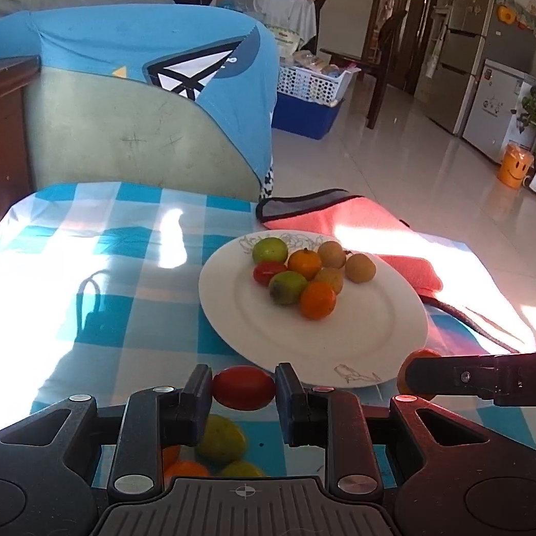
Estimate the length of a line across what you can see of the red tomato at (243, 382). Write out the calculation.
Physical size ≈ 1.6 cm
Edges: (243, 366), (243, 410)
Size in the image = 410 − 366 = 44 px
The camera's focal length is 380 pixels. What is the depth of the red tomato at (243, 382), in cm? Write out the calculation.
Distance = focal length × physical size ÷ size in the image = 380 × 1.6 ÷ 44 = 13.8 cm
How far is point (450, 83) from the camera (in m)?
2.609
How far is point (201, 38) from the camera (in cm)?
35.8
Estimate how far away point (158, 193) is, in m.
0.454
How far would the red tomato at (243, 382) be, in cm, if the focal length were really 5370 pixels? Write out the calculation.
Distance = focal length × physical size ÷ size in the image = 5370 × 1.6 ÷ 44 = 195.3 cm
